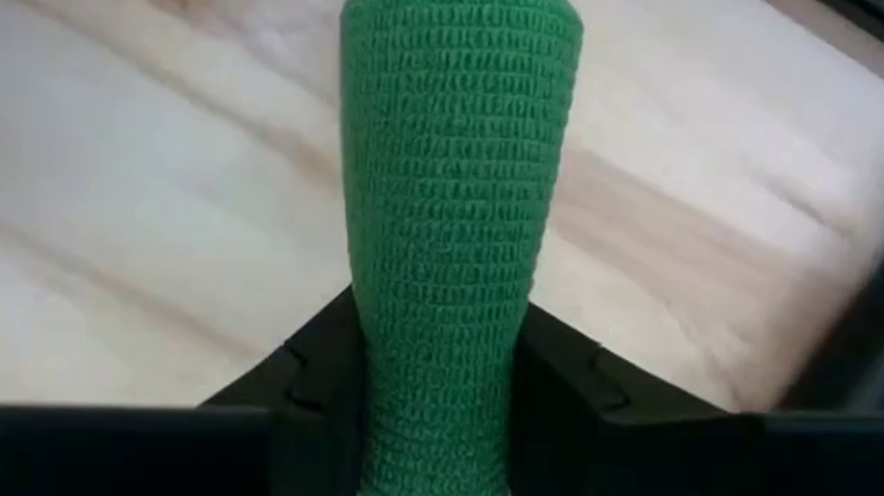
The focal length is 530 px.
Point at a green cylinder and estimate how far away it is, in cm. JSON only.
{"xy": [459, 159], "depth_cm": 6.9}
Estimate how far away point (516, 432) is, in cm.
8.1
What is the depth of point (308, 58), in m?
0.157
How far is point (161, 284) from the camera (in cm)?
16.8
